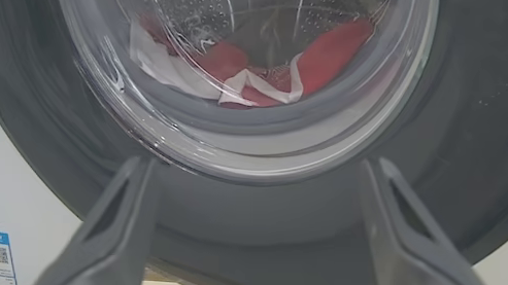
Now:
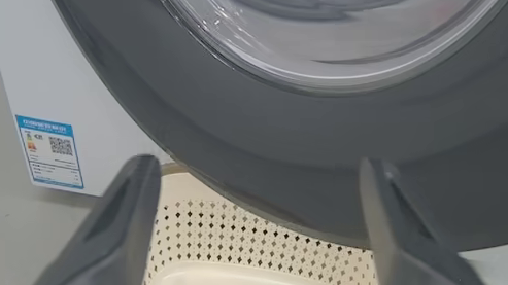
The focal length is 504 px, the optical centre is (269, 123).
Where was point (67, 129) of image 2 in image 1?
[3, 237]
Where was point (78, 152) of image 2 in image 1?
[14, 260]
